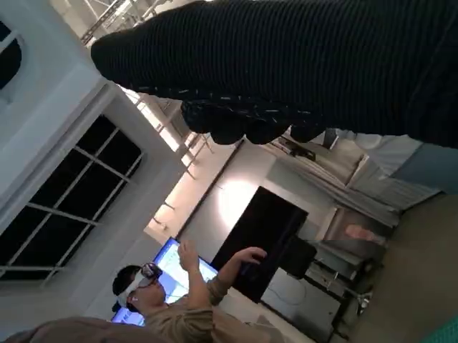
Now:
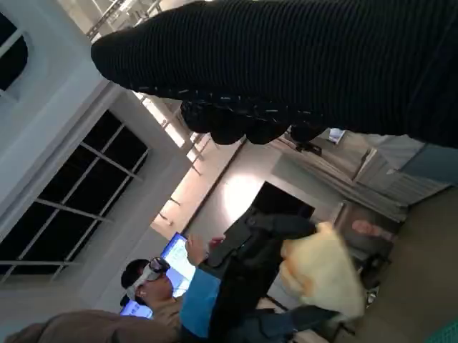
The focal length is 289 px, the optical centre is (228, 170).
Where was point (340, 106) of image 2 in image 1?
on the gripper
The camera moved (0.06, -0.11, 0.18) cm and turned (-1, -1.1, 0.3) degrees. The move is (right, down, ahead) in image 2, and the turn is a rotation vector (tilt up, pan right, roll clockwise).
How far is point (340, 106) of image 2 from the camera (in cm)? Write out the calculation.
In image 1: it moves with the camera, so can't triangulate
Depth ≈ 6.6 cm
